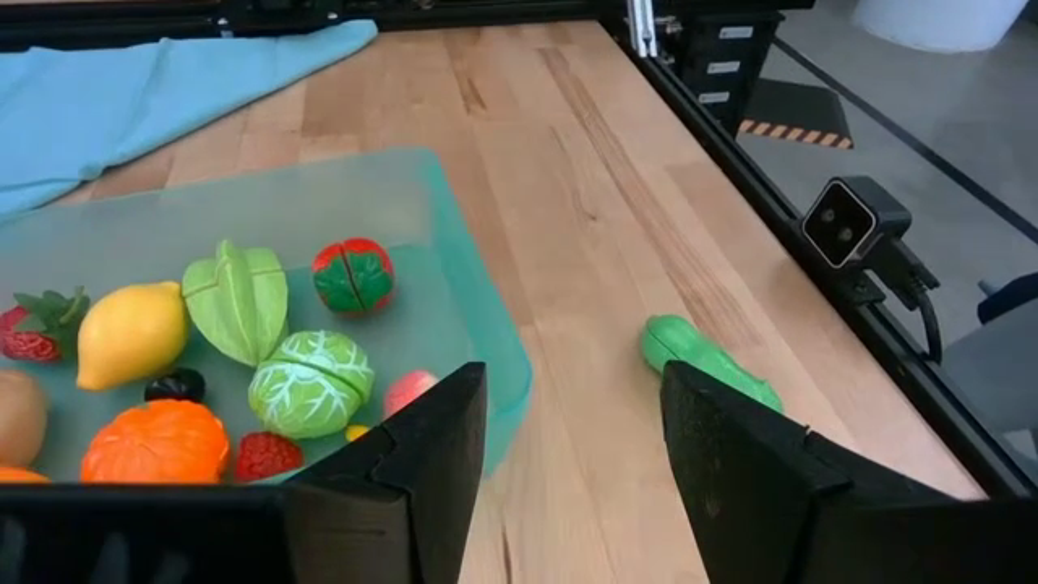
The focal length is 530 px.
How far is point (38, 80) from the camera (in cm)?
46.7
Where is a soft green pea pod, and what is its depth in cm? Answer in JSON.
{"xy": [672, 339], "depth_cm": 26.9}
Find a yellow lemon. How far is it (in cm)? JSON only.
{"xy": [135, 323], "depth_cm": 25.1}
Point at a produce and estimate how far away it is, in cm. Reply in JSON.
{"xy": [235, 284], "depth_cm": 26.5}
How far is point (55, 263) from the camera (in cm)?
27.3
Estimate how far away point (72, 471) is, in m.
0.236
